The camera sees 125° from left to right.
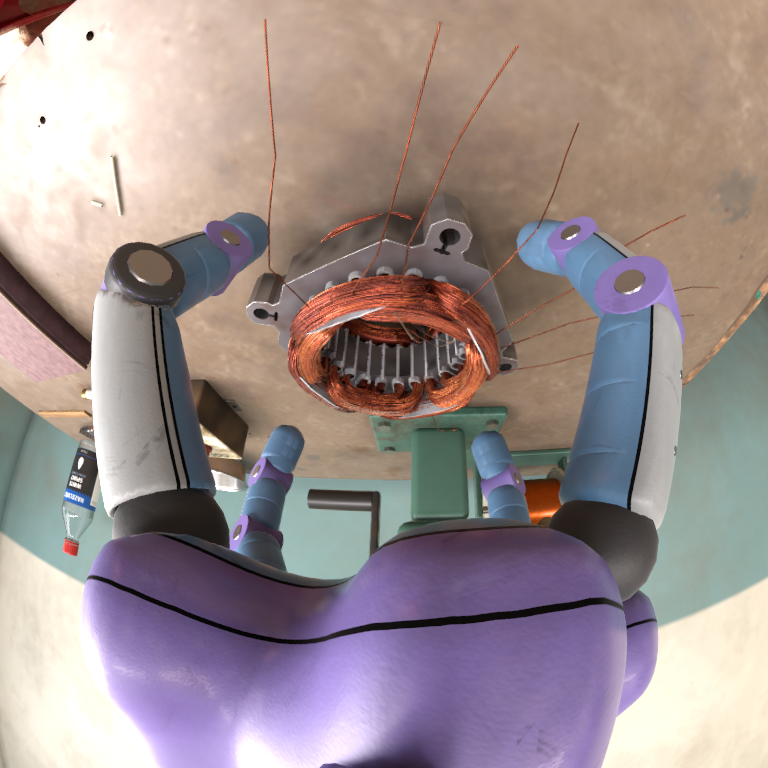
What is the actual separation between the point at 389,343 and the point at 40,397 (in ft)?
1.99

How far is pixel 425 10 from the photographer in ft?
0.26

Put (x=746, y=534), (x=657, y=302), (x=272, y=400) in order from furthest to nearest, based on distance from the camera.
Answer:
(x=746, y=534)
(x=272, y=400)
(x=657, y=302)

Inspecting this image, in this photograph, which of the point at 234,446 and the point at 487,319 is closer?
the point at 487,319

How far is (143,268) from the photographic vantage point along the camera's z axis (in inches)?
2.65

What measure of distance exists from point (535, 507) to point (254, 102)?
1.529 ft

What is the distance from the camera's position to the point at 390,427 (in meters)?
0.35

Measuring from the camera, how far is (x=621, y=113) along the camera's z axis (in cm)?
10.1

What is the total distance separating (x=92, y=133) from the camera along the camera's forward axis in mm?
105

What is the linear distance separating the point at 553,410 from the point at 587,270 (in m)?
0.29

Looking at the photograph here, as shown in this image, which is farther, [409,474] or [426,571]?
[409,474]

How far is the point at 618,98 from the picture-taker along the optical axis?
9.5cm

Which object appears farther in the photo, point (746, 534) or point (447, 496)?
point (746, 534)

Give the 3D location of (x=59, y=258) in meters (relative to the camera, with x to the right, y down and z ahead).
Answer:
(-0.246, -0.095, 0.173)

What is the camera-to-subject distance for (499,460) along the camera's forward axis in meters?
0.19

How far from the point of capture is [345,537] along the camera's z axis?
0.57m

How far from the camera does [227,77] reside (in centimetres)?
10.0

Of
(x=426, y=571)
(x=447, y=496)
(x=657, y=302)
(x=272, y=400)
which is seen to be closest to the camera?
(x=426, y=571)

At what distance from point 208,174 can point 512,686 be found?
206mm

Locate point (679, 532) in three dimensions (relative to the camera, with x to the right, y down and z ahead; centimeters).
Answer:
(59.2, 29.7, 48.2)

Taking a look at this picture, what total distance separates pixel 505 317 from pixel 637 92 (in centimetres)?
13.6

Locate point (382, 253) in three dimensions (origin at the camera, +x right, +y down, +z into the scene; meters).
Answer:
(-0.001, -0.054, 0.138)

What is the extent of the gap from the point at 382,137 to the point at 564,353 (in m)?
0.21
